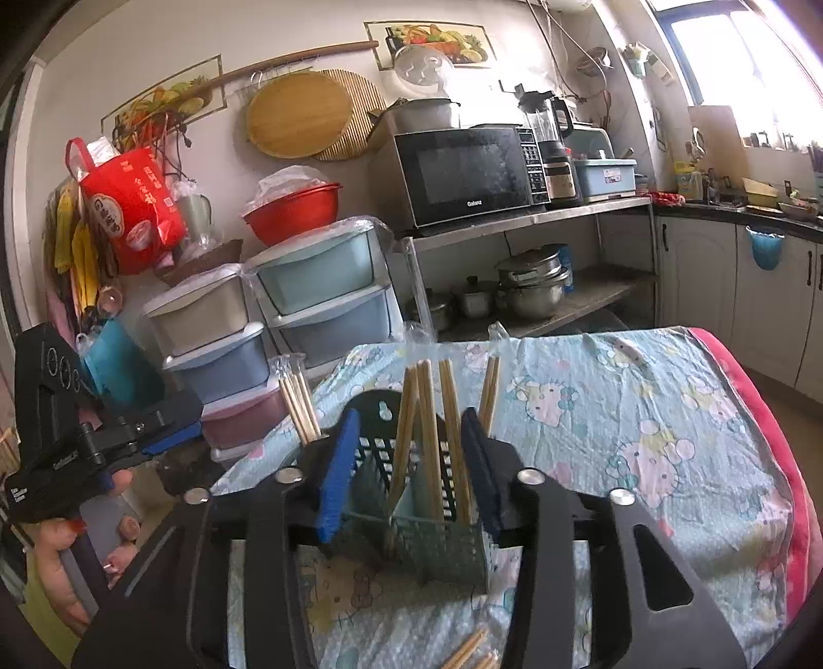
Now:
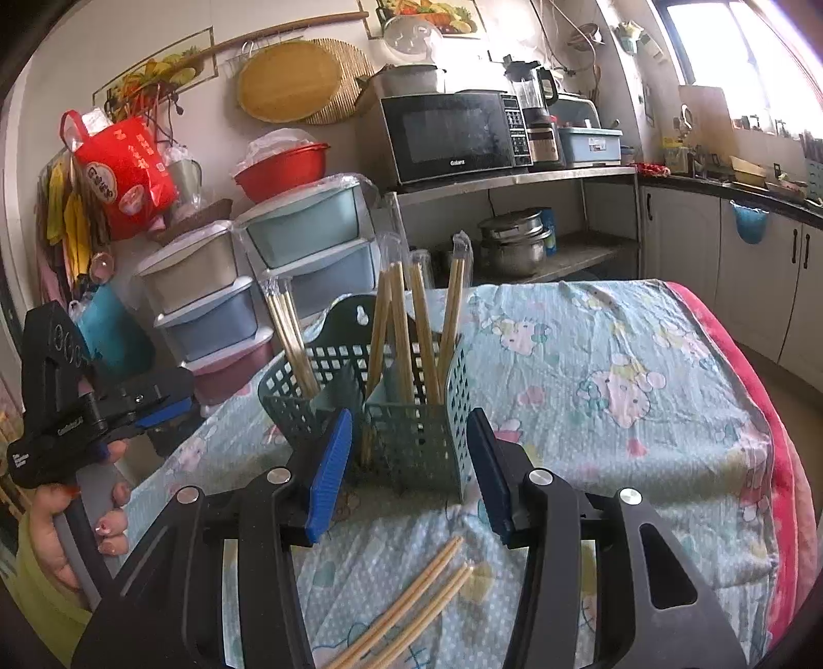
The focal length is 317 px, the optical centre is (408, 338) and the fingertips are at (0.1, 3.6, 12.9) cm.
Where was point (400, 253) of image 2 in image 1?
[428, 345]
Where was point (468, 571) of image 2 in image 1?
[492, 660]
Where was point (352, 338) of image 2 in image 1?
[374, 432]
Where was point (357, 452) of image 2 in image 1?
[379, 538]
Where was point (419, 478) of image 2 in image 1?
[445, 573]
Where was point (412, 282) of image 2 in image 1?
[441, 378]
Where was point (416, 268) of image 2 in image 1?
[446, 364]
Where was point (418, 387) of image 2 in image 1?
[448, 492]
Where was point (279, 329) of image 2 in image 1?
[294, 416]
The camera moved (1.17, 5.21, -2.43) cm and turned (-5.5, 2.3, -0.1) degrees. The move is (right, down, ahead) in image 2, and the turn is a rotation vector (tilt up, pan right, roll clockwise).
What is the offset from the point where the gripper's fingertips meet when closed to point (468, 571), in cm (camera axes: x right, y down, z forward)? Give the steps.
Same point in image 1: (492, 660)
Lens distortion: too large to triangulate
Depth ≈ 17.8 cm
Right of the camera ≈ 4.3 cm
Down from the camera ≈ 16.6 cm
From the fingertips = (right, down, depth) - fingertips = (4.3, 16.6, 17.8) - (0.1, 3.6, 12.9) = (4.2, 13.0, 4.9) cm
If I closed now, would that point be between the fingertips? no
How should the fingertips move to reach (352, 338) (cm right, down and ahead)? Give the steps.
Same point in image 1: (374, 432)
Lens distortion: small
Without the rotation = (374, 432) rotated by (5.5, -2.3, 0.1) degrees = (362, 400)
Shift in y = 400 - 338 = 62 px
Pixels from centre = 400 - 338 = 62 px
Depth = (focal length * move down - pixels from centre * move ahead) / shift = (317 * 5.21 - 62 * (-2.43)) / 62 = (1651.57 - (-150.66)) / 62 = 1802.23 / 62 = 29.1 cm
Right of the camera = (x - centre x) * depth / focal length = (352 - 408) * 29.1 / 317 = -5.1 cm
Down from the camera = (y - centre y) * depth / focal length = (338 - 338) * 29.1 / 317 = 0.0 cm
From the fingertips = (right, down, depth) - fingertips = (-5.1, 0.0, 29.1) - (0.1, 3.6, 12.9) = (-5.2, -3.6, 16.2) cm
If I closed now, would that point be between the fingertips? no
